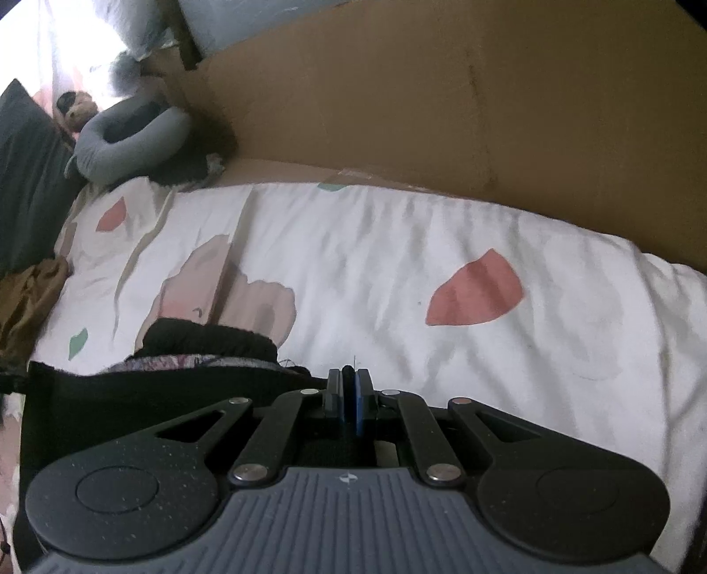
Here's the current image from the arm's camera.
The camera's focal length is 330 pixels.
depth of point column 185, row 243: 37.5 cm
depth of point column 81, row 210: 51.7 cm
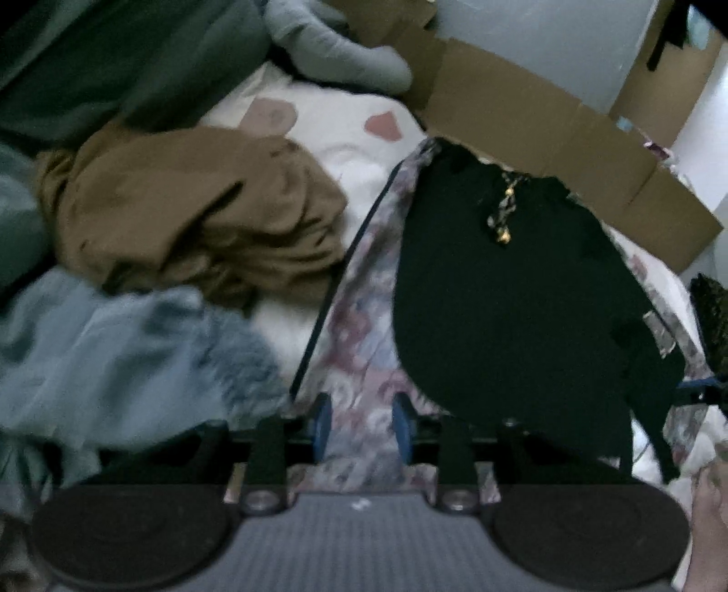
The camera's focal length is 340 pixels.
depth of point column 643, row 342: 37.2 cm
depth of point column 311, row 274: 26.8 cm
